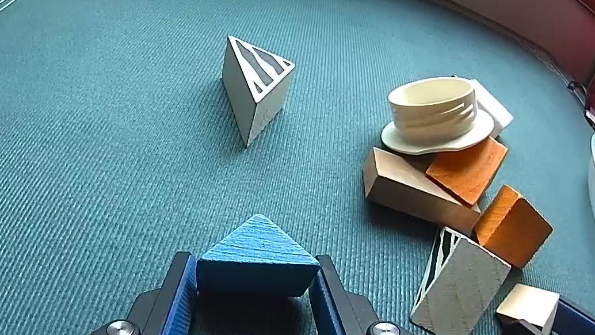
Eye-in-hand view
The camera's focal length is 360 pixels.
Suppose a depth-based mist overlay is applied to the picture. Which of the white striped wedge @ (256, 89) or the blue wooden wedge @ (257, 256) would be hidden less by the mist?
A: the white striped wedge
B: the blue wooden wedge
B: the blue wooden wedge

If you cropped rows off the top of the photo one at a time, which of the white striped wedge @ (256, 89) or the blue wooden wedge @ (257, 256) would disappear first?
A: the blue wooden wedge
B: the white striped wedge
B: the white striped wedge

